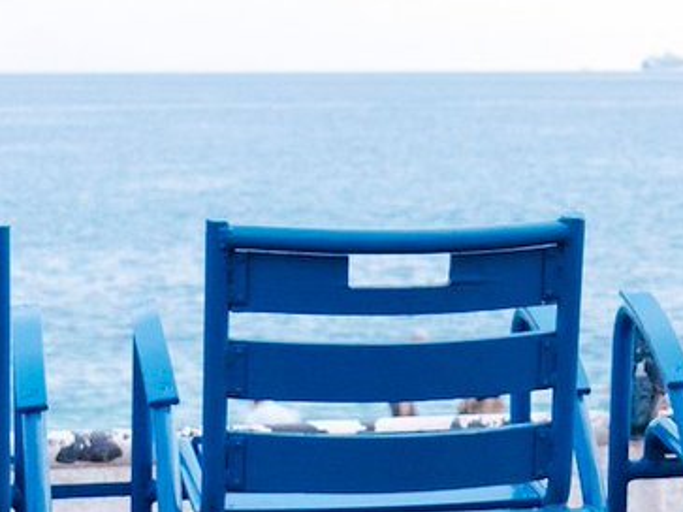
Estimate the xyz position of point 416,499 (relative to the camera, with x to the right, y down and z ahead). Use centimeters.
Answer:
(12, 40, 385)

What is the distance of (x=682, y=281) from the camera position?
181 feet

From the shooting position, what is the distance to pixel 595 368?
132 ft

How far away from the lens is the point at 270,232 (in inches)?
138

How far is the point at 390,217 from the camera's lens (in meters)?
76.7

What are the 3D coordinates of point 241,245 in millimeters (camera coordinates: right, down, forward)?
(-149, -16, 3602)

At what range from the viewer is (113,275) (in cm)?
5780

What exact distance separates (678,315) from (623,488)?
148ft

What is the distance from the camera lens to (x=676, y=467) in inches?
168

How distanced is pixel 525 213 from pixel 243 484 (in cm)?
7407

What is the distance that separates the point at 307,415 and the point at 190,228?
51.5m

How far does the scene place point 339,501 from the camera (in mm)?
3847

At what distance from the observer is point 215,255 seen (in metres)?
3.63

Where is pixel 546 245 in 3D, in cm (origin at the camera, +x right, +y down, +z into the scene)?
(32, -2, 369)

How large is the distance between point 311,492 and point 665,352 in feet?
2.08

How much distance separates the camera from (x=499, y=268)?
3.71 metres
